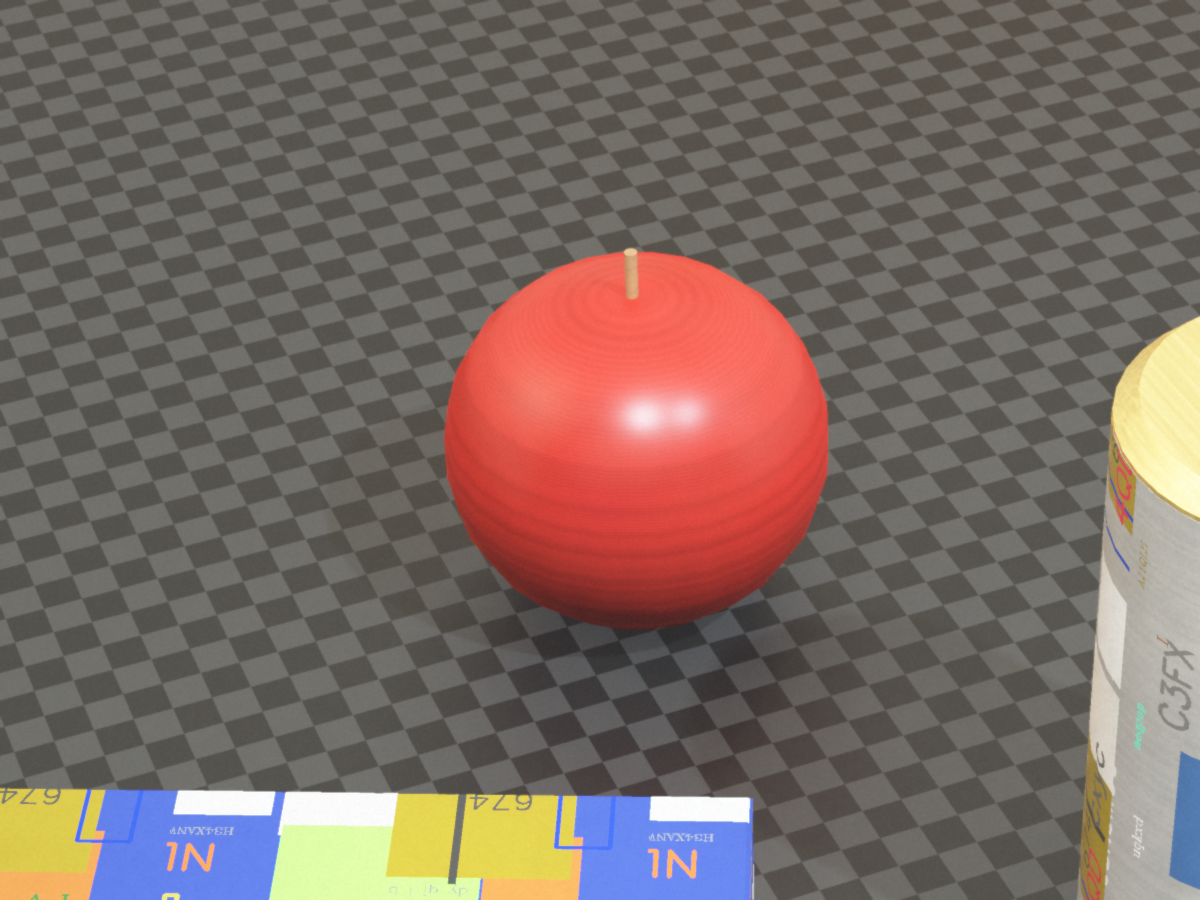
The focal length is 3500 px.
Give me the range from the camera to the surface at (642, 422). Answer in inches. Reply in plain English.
The distance from the camera to the surface at (642, 422) is 26.1 inches.

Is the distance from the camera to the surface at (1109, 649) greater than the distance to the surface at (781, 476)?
Nope

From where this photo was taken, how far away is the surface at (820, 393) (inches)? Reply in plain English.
Along the camera's viewing axis, the surface at (820, 393) is 27.3 inches out.

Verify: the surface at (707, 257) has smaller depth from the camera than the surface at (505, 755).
Nope

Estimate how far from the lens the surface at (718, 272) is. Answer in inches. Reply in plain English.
The estimated depth of the surface at (718, 272) from the camera is 27.4 inches.

